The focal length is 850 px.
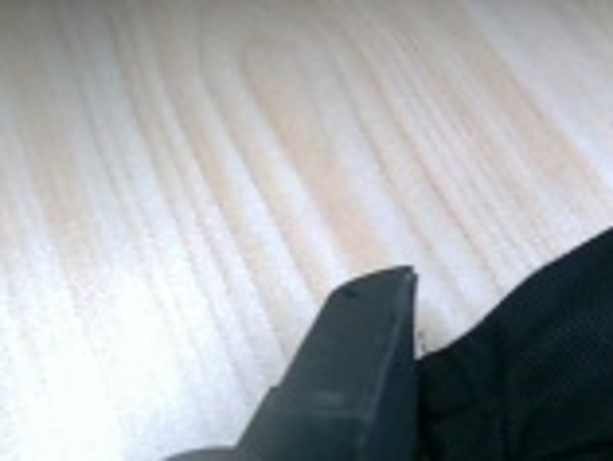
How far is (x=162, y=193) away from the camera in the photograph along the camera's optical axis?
13.6cm

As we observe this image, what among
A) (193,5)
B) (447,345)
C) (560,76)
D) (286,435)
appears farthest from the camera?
(193,5)

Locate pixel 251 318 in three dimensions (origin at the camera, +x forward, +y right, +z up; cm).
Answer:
(12.2, -0.7, -1.2)

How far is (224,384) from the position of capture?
11.7cm

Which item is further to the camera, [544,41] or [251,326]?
[544,41]

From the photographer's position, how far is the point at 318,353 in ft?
0.26

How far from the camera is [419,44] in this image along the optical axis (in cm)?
14.6

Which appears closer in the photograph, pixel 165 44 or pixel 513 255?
pixel 513 255

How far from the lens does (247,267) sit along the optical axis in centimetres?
12.7

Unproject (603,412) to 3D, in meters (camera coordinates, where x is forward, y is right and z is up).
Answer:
(0.085, 0.031, -0.019)

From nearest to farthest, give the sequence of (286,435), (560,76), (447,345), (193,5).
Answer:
(286,435) → (447,345) → (560,76) → (193,5)

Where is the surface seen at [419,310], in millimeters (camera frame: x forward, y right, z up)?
(118, 16, -11)

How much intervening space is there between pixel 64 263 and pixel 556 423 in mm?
77

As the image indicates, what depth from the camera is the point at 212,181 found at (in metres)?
0.14

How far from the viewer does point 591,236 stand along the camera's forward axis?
0.12 metres

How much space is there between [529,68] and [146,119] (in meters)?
0.06

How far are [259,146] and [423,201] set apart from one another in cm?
2.8

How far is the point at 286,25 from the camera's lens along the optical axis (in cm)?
15.3

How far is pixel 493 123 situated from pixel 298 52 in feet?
0.12

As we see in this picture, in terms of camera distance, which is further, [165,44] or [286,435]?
[165,44]

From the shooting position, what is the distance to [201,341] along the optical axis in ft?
0.40

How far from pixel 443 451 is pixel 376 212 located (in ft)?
0.16

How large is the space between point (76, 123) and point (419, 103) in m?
0.06
